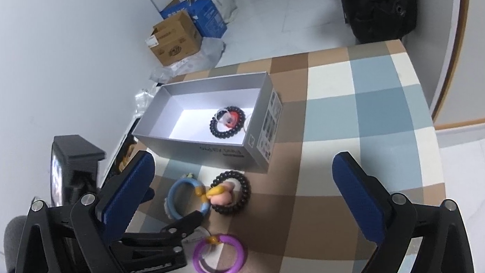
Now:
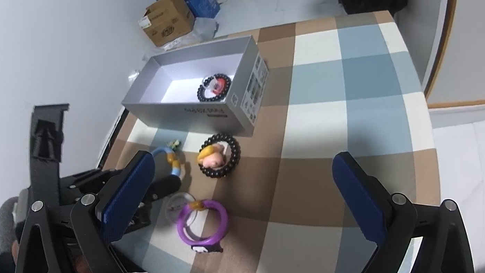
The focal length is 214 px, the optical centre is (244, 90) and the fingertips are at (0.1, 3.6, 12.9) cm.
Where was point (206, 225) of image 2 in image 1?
[222, 258]
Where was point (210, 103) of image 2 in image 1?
[226, 143]
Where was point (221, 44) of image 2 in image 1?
[236, 78]
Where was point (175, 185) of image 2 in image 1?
[198, 221]
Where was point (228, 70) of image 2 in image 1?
[241, 103]
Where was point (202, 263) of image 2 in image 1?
out of view
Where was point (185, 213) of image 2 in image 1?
[201, 246]
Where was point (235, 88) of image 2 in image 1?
[252, 128]
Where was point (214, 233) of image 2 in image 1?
[230, 266]
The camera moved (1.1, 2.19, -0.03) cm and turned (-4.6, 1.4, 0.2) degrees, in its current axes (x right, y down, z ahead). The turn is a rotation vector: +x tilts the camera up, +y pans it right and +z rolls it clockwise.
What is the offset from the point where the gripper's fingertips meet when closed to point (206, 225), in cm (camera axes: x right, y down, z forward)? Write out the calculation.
Same point in image 1: (222, 258)
Lens distortion: noticeable, but triangulation still works here
Without the rotation = (222, 258) rotated by (4.6, -1.4, -0.2) degrees = (219, 232)
Disparity in x = 219 − 206 = 13 px
Pixels from centre = 219 − 244 = -25 px
Depth = (focal length × move right − pixels from centre × move ahead) ÷ disparity = (214 × 1.1 − (-25) × (-0.03)) ÷ 13 = (235.4 − 0.75) ÷ 13 = 234.65 ÷ 13 = 18.1 cm
Right of the camera ≈ -3.8 cm
Down from the camera ≈ 13.4 cm
Offset = (right, down, depth) − fingertips = (-3.8, 13.4, 18.1) − (0.1, 3.6, 12.9) = (-3.9, 9.8, 5.2) cm
Would closing now pinch that exact spot? no
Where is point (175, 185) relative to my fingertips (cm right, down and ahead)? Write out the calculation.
Same point in image 1: (198, 221)
Lens distortion: too large to triangulate
Depth by eye ≈ 18.9 cm
Right of the camera ≈ -6.8 cm
Down from the camera ≈ 9.3 cm
Offset = (right, down, depth) − fingertips = (-6.8, 9.3, 18.9) − (0.1, 3.6, 12.9) = (-6.9, 5.7, 6.0) cm
Would closing now pinch that exact spot? no
